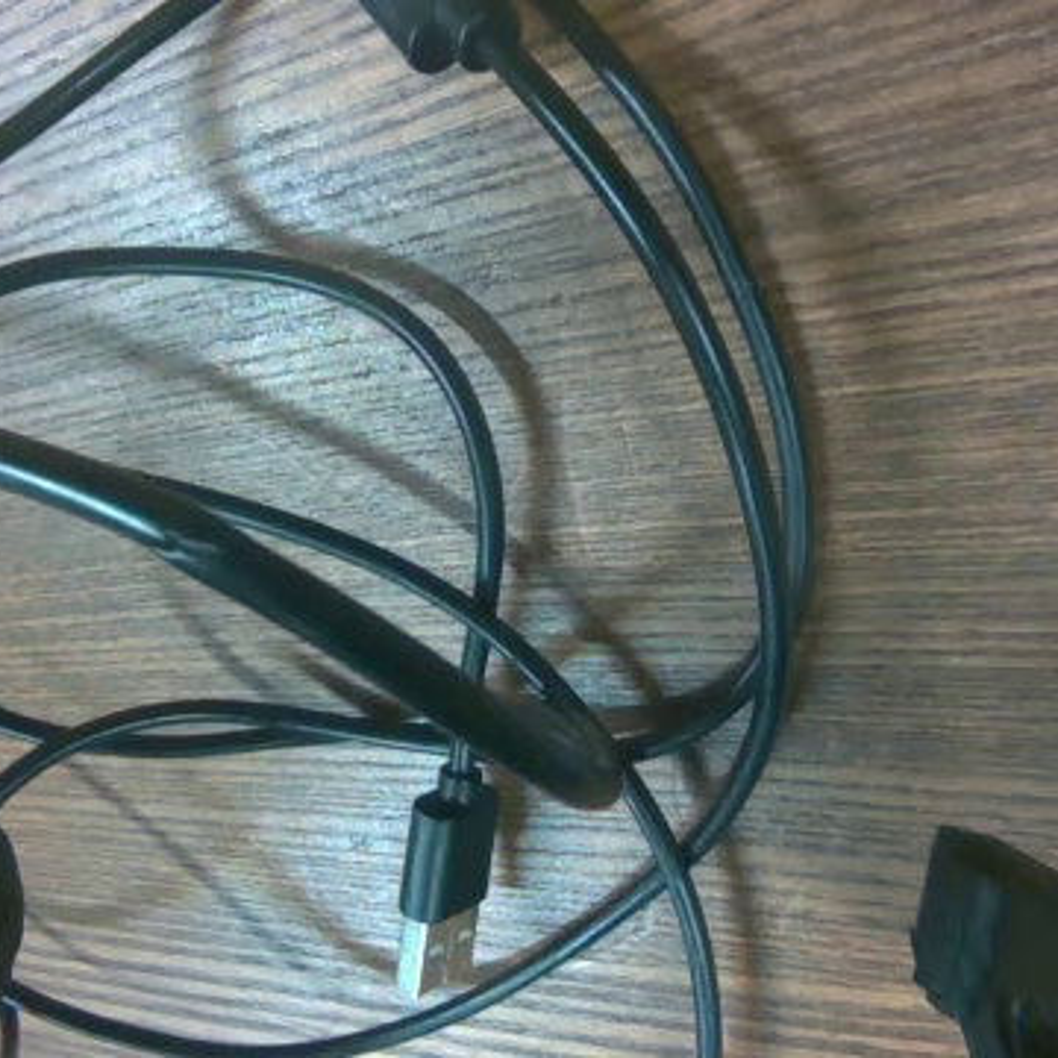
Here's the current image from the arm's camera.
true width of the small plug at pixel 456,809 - 0.012 meters.
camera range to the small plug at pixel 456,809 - 0.128 meters.
